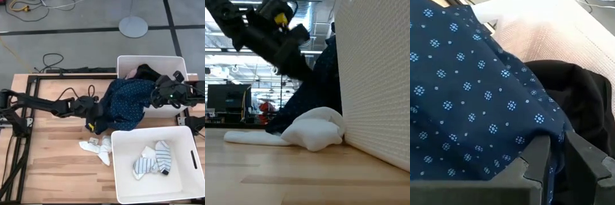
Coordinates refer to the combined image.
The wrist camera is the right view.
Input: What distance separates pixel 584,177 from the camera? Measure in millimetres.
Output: 69 millimetres.
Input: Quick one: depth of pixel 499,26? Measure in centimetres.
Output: 28.5 centimetres.
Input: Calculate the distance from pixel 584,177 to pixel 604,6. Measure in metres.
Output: 2.797 metres.
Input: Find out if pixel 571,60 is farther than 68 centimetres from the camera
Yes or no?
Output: No.
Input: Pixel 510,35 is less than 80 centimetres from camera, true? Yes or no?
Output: Yes.
